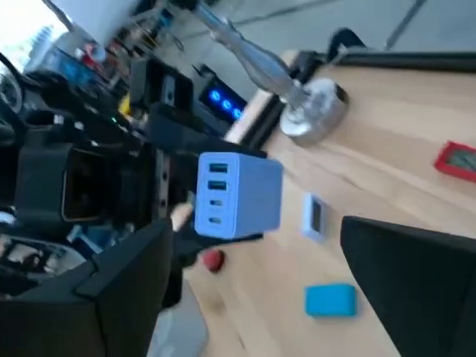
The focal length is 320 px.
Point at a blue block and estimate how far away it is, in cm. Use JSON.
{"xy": [329, 298], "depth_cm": 38.4}
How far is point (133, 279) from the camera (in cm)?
7.4
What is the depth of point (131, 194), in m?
0.228
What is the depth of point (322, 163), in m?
0.533
